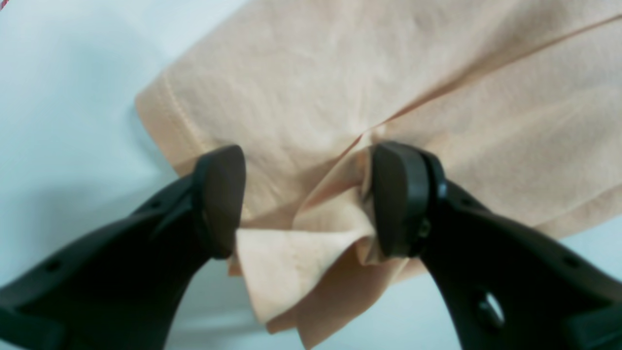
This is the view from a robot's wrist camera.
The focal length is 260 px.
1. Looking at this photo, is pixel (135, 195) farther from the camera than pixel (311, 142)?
yes
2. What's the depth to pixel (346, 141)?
approx. 107 mm
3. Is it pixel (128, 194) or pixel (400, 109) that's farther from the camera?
pixel (128, 194)
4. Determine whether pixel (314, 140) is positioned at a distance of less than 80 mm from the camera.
no
